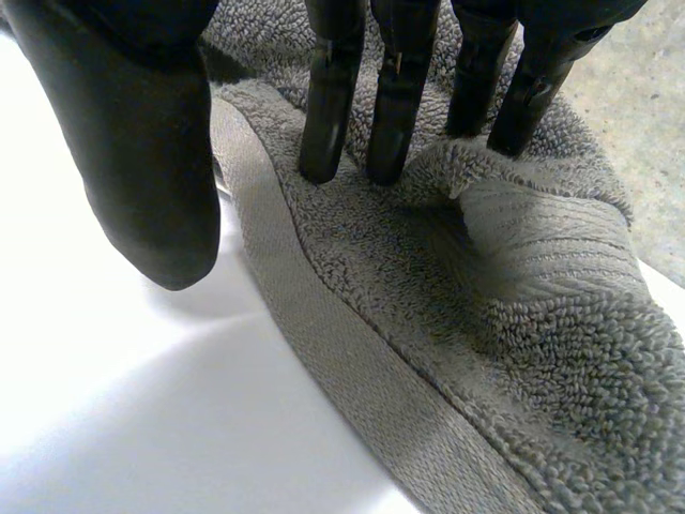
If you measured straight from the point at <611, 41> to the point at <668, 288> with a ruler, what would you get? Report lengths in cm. 26.6 centimeters.
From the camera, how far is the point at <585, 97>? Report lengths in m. 0.465 meters.
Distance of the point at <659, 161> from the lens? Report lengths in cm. 43.6 centimeters.
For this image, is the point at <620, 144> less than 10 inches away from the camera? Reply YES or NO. NO.
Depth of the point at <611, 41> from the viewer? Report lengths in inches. 17.4 inches.
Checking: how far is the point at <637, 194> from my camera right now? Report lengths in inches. 17.8 inches.
